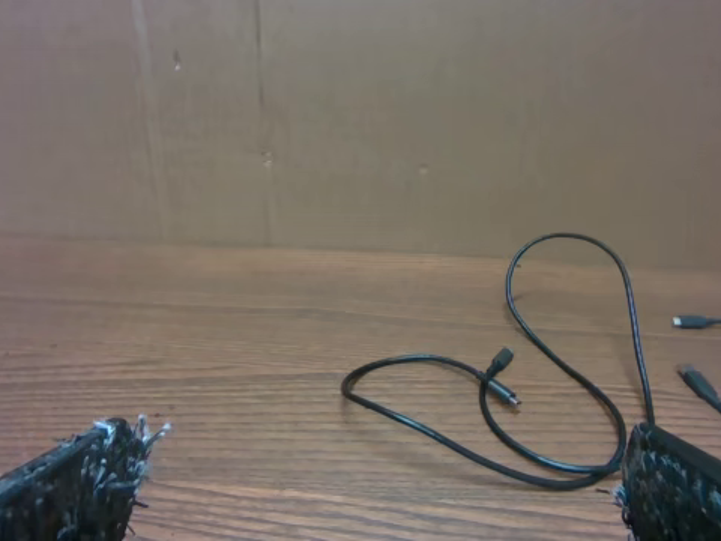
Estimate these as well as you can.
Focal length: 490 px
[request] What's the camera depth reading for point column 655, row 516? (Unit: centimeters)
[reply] About 8.1 cm
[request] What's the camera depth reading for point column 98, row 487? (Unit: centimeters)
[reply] About 8.0 cm
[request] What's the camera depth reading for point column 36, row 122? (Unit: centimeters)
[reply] About 62.2 cm
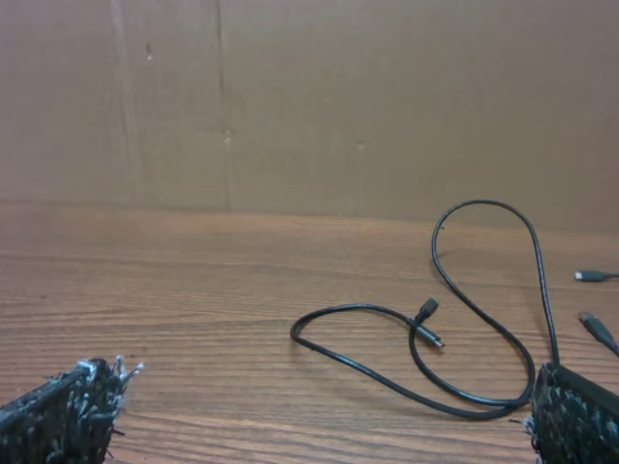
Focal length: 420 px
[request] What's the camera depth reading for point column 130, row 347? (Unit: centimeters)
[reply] About 37.8 cm
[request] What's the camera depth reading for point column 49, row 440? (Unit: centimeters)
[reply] About 7.1 cm
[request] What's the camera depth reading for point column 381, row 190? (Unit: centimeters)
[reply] About 61.6 cm
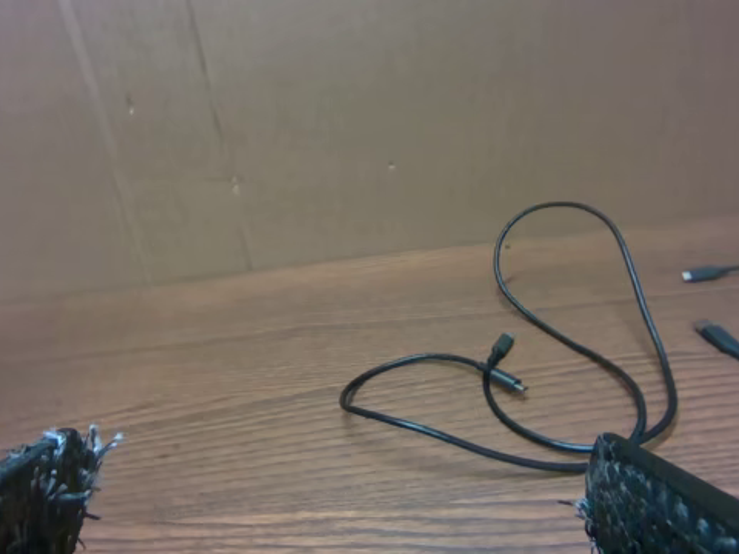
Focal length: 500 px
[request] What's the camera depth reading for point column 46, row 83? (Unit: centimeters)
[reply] About 55.7 cm
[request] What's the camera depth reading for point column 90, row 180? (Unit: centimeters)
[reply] About 60.4 cm
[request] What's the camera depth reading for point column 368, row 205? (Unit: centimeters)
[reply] About 61.4 cm
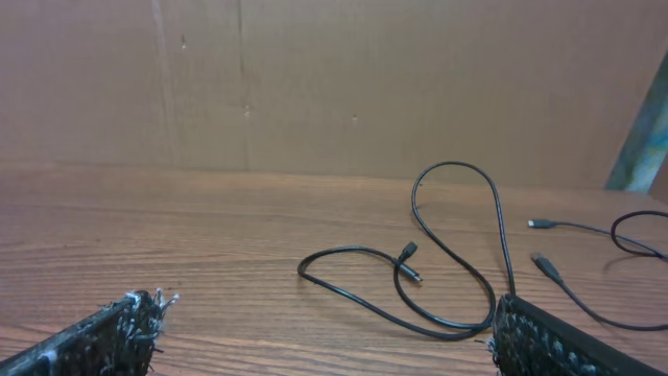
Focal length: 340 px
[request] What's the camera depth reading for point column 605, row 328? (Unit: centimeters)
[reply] About 32.5 cm
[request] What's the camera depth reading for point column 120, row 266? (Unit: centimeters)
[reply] About 38.7 cm
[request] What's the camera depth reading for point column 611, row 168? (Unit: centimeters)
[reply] About 61.1 cm
